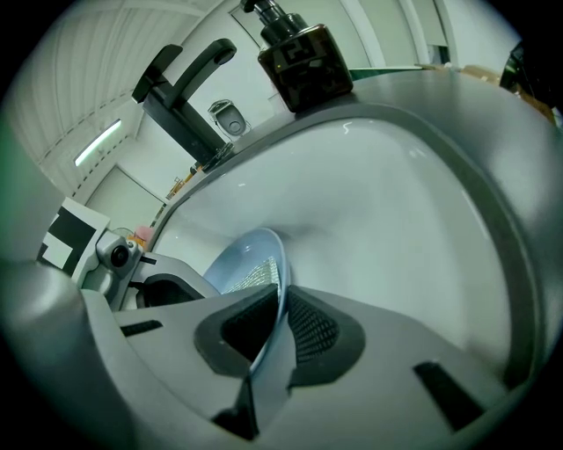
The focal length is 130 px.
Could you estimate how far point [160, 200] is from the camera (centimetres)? 314.6 cm from the camera.
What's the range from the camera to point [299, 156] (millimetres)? It's roughly 117 mm from the lens.
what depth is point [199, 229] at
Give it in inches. It's about 10.9 in away.
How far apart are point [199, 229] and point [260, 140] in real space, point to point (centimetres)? That's roughly 25.5 cm.
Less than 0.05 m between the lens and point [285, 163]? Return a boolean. false
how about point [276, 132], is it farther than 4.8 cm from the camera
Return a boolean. true
